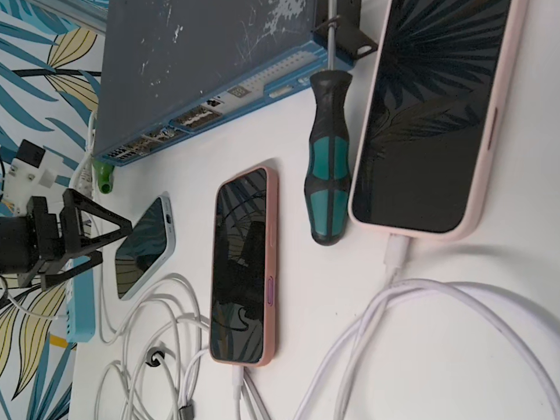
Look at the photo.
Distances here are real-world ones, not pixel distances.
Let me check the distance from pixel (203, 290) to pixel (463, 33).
Close to 28.2cm.
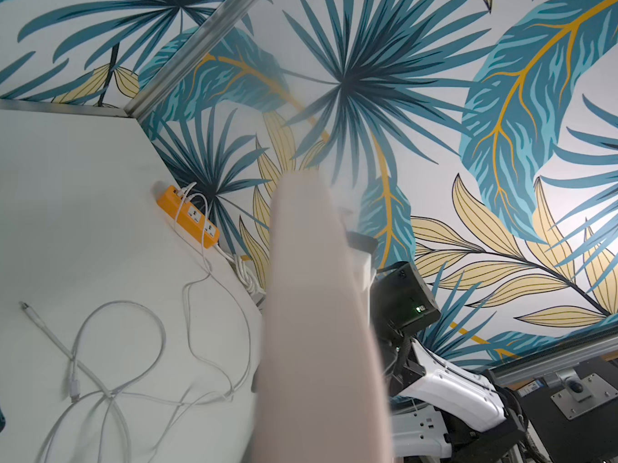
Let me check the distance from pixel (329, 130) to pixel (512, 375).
Close to 71.3cm.
